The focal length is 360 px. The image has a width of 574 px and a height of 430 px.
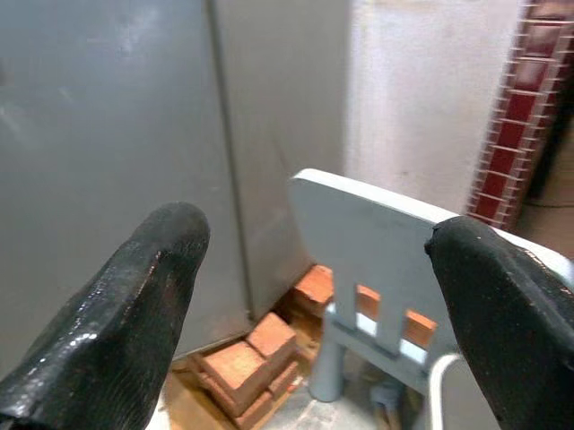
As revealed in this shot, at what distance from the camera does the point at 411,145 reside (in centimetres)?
79.8

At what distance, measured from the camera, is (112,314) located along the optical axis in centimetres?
5.8

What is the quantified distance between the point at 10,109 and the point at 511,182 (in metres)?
0.754

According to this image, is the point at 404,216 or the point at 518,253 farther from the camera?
the point at 404,216

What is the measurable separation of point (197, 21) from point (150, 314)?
0.477 meters

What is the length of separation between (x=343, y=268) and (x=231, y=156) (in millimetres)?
257

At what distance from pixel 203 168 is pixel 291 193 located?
13.8 cm

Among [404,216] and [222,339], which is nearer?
[404,216]

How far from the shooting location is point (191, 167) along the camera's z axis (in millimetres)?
524

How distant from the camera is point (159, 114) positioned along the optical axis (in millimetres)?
456

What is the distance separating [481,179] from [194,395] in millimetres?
799

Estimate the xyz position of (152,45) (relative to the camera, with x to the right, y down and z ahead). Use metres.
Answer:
(-0.158, -0.198, 0.421)

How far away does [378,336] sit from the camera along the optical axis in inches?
25.57

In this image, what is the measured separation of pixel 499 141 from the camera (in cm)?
64.8

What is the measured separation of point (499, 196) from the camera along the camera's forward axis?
0.689 metres

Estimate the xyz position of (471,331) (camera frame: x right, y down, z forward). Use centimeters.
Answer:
(4.2, 2.7, 8.1)

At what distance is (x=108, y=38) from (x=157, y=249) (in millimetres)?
403

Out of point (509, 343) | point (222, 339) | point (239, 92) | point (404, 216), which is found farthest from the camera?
point (222, 339)

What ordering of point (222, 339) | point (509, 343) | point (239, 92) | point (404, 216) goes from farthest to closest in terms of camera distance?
1. point (222, 339)
2. point (239, 92)
3. point (404, 216)
4. point (509, 343)

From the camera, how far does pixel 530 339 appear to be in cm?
6.3

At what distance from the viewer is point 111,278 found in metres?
0.064

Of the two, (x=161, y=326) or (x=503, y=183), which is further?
(x=503, y=183)

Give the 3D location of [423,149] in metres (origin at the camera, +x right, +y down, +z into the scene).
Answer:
(0.301, -0.139, 0.781)
